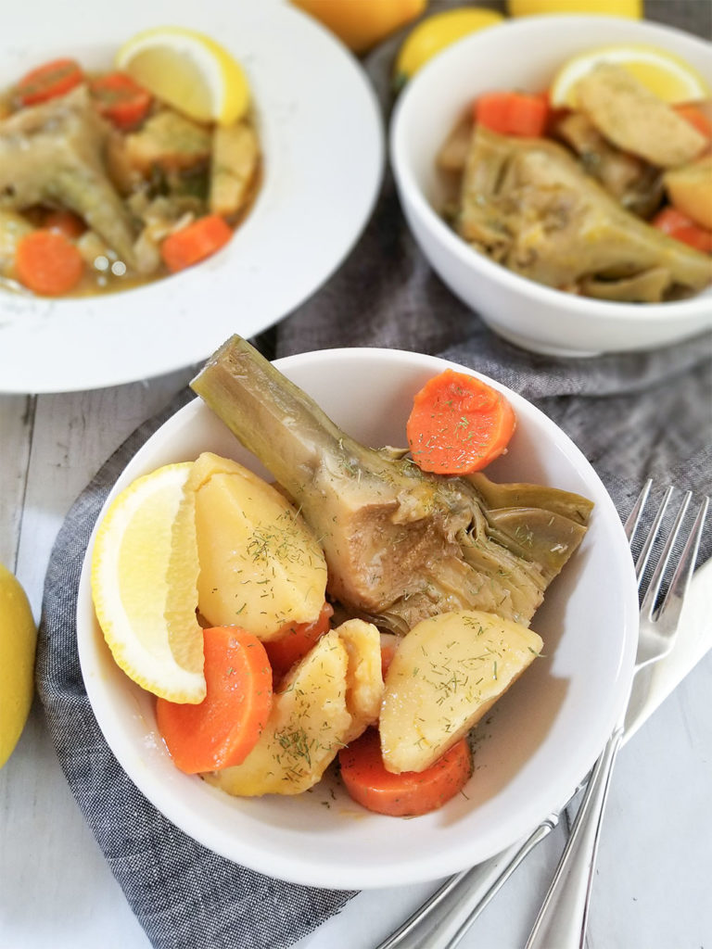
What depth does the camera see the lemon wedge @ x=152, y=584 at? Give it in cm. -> 36.4 centimetres
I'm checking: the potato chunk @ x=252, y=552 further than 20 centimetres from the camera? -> yes
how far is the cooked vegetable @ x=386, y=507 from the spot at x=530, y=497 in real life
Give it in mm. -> 44 millimetres
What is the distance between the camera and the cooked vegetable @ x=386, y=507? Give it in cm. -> 38.3 centimetres
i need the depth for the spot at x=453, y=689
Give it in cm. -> 36.1 centimetres
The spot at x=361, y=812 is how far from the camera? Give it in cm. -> 37.2 centimetres
